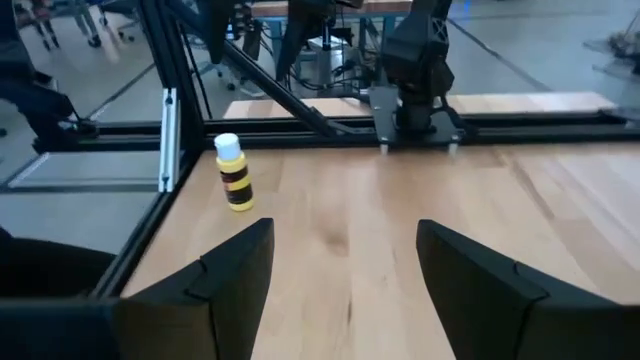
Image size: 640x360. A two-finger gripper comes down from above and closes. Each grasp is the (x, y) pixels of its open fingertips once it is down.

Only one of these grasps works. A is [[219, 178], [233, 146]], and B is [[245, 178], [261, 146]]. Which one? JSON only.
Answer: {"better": "A", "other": "slips"}

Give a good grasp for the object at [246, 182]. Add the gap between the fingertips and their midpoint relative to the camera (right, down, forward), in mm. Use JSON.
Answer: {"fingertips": [[209, 167], [253, 157]], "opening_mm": 52, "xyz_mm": [-103, -18, 388]}

